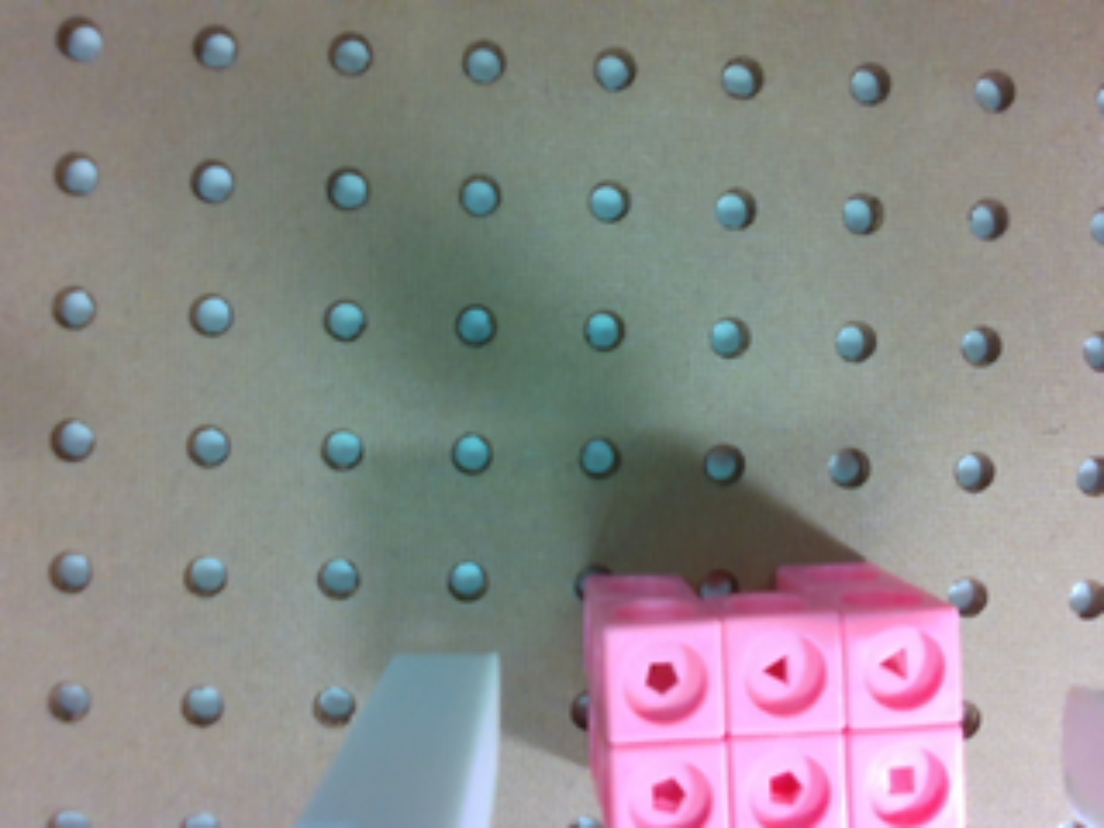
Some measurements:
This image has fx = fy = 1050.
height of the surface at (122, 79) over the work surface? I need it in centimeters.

0.0 centimetres

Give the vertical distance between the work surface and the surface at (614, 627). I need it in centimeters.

3.4 centimetres

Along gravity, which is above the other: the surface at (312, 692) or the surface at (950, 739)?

The surface at (950, 739)

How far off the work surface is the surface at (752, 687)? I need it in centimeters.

3.4 centimetres

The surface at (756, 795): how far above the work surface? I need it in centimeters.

3.3 centimetres

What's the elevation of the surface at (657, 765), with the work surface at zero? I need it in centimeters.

3.4 centimetres

